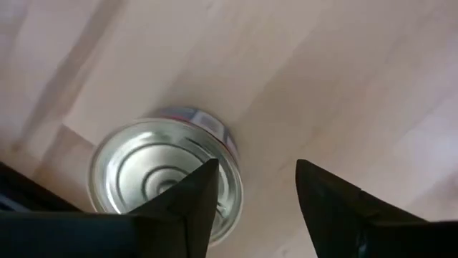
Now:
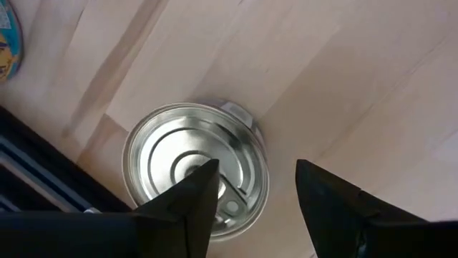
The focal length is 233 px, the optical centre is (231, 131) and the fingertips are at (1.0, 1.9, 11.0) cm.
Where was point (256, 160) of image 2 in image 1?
[230, 174]
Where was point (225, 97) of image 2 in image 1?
[195, 106]
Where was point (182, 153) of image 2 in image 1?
[152, 168]
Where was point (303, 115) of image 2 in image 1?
[274, 120]
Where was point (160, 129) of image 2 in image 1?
[129, 144]
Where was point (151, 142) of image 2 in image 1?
[119, 158]
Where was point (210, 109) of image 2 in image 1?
[180, 124]
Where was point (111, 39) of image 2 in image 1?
[63, 44]
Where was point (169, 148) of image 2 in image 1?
[138, 163]
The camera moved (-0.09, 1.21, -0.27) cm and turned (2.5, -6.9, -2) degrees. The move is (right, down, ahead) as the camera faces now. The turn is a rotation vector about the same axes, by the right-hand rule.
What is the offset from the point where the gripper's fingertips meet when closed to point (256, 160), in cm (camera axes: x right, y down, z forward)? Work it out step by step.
Same point in image 1: (230, 174)
Lens distortion: small
With the camera's turn undone = (230, 174) rotated by (-2.5, 6.9, 2) degrees = (257, 185)
Disparity in y = 185 - 160 = 25 px
Pixels from centre = 185 - 131 = 54 px
Depth = (focal length · move down - pixels from centre · move ahead) / disparity = (233 · 1.21 - 54 · (-0.27)) / 25 = (281.93 - (-14.58)) / 25 = 296.51 / 25 = 11.9 cm
Right of the camera = (x - centre x) · depth / focal length = (256 - 231) · 11.9 / 233 = 1.3 cm
Down from the camera = (y - centre y) · depth / focal length = (160 - 131) · 11.9 / 233 = 1.5 cm
From the fingertips = (right, down, depth) - fingertips = (1.3, 1.5, 11.9) - (1.0, 1.9, 11.0) = (0.3, -0.4, 0.9) cm
Would closing now pinch that exact spot? maybe
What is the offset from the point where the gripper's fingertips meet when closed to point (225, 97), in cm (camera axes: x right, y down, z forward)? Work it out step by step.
Same point in image 1: (195, 106)
Lens distortion: small
With the camera's turn undone = (195, 106) rotated by (-2.5, 6.9, 2) degrees = (224, 116)
Disparity in y = 116 - 97 = 19 px
Pixels from centre = 116 - 131 = -15 px
Depth = (focal length · move down - pixels from centre · move ahead) / disparity = (233 · 1.21 - (-15) · (-0.27)) / 19 = (281.93 - 4.05) / 19 = 277.88 / 19 = 14.6 cm
Right of the camera = (x - centre x) · depth / focal length = (225 - 231) · 14.6 / 233 = -0.4 cm
Down from the camera = (y - centre y) · depth / focal length = (97 - 131) · 14.6 / 233 = -2.1 cm
From the fingertips = (right, down, depth) - fingertips = (-0.4, -2.1, 14.6) - (1.0, 1.9, 11.0) = (-1.4, -4.0, 3.6) cm
Would closing now pinch that exact spot? no
